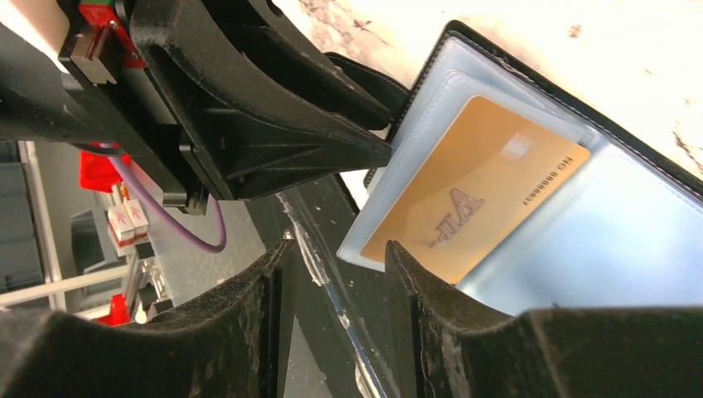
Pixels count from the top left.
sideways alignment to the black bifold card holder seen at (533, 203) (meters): 0.078 to the right
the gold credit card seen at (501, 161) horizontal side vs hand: right
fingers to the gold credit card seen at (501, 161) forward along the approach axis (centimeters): 1.7
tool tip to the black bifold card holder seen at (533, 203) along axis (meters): 0.011
